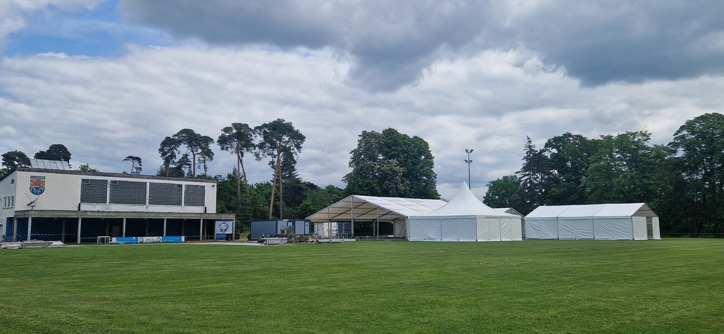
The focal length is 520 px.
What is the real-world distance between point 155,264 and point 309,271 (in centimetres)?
602

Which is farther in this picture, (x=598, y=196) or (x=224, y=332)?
(x=598, y=196)

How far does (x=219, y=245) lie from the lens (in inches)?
1280

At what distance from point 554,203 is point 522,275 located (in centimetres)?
5862

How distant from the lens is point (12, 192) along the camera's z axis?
135 feet

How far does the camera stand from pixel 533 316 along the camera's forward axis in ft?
23.4

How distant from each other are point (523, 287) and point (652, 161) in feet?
168

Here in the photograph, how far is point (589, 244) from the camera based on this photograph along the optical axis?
29.7 m

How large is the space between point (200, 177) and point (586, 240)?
173 feet

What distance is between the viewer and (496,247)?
85.6ft

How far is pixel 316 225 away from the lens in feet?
206

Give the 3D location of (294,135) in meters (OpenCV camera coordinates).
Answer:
(-8.91, -4.20, 69.00)

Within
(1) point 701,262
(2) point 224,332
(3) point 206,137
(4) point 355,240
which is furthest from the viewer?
(3) point 206,137

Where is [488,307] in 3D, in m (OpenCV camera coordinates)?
(1.89, 2.10, 7.80)

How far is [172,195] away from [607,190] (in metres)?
44.5

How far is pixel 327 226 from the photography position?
61750 millimetres

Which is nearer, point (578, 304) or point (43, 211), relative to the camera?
point (578, 304)

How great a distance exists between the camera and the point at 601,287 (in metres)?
9.76

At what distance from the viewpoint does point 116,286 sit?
10688 millimetres

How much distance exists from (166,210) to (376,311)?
43.3 metres

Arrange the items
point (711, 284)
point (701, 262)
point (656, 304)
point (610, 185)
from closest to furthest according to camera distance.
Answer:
point (656, 304) < point (711, 284) < point (701, 262) < point (610, 185)

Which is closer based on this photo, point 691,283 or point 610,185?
point 691,283

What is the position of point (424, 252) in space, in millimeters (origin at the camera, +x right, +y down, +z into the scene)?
(2599, 3578, 21672)
